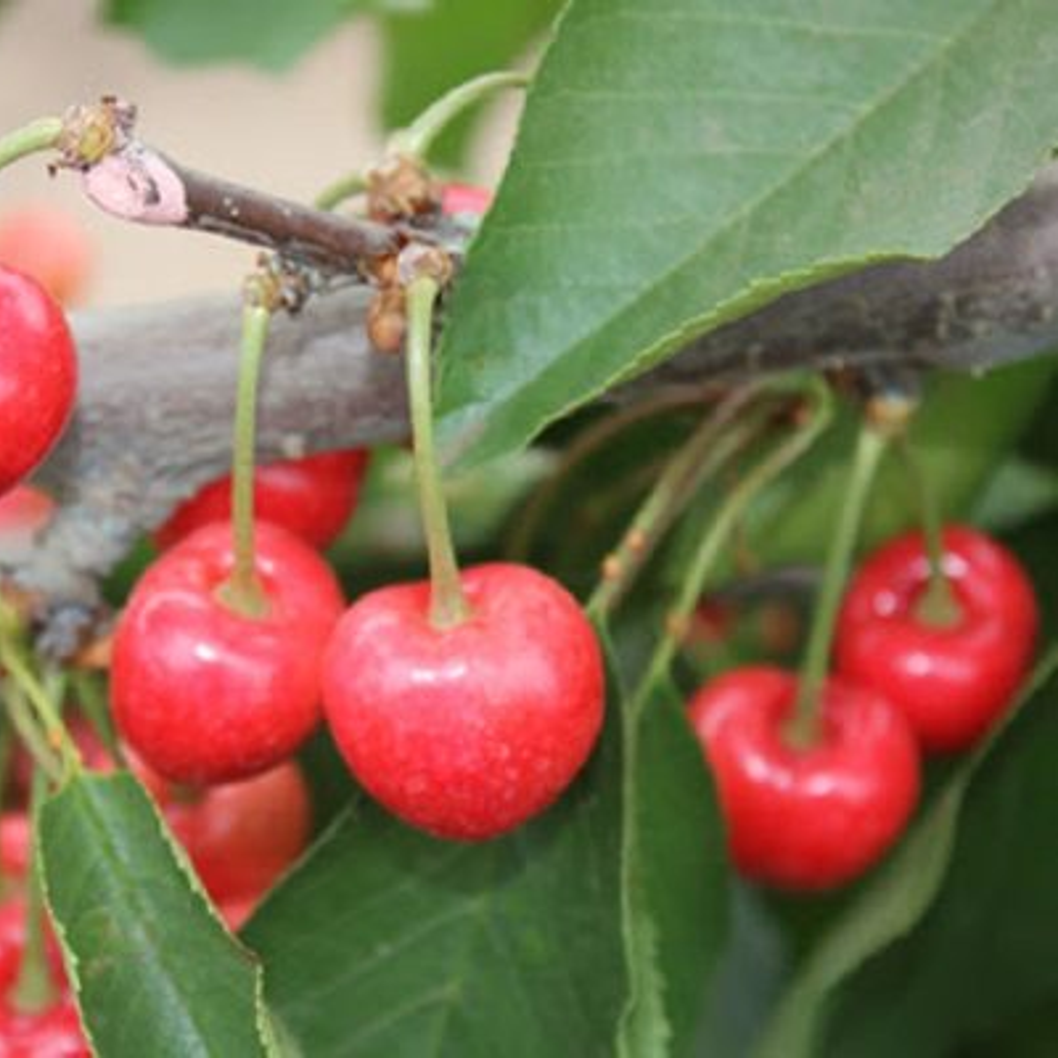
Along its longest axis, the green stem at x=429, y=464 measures 3 cm.
